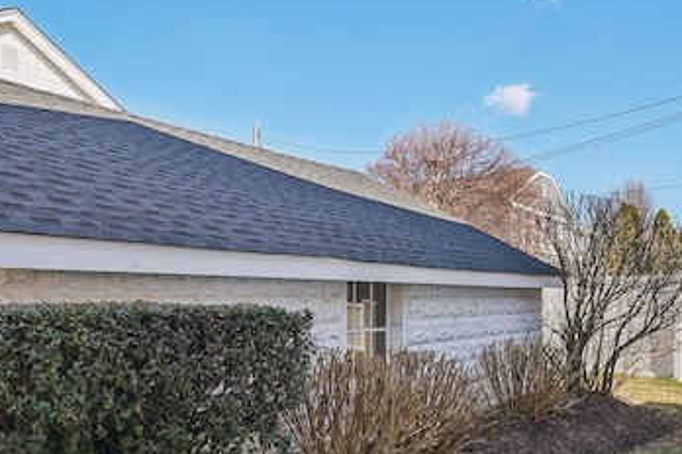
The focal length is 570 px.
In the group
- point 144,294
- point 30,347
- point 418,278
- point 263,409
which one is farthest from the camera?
point 418,278

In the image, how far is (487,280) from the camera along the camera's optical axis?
8.41 m

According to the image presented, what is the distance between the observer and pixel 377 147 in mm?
28194

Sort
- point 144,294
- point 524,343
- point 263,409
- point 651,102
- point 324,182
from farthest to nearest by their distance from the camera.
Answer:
point 651,102 → point 324,182 → point 524,343 → point 144,294 → point 263,409

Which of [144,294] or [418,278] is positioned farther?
[418,278]

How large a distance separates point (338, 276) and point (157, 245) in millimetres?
2200

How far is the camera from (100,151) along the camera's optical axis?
20.3ft

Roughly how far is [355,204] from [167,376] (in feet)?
22.2

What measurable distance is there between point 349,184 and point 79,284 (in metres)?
7.85

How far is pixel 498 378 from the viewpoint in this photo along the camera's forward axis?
25.1ft

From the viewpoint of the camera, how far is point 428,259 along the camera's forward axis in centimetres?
749

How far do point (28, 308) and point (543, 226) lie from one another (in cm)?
996

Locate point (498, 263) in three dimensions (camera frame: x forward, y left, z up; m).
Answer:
(9.18, -2.42, -0.59)

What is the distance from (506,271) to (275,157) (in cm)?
469

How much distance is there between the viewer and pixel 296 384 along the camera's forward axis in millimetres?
3681

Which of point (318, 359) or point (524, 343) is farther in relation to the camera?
point (524, 343)

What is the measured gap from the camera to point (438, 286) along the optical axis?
7.84 m

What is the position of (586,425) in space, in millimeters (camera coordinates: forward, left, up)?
(7801, -3240, -2670)

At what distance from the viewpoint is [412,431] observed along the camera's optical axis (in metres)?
4.70

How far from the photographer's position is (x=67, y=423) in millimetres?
2503

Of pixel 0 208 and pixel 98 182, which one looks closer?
pixel 0 208

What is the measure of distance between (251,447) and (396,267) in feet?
11.7

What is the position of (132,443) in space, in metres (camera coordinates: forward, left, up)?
(2.77, 1.07, -1.12)
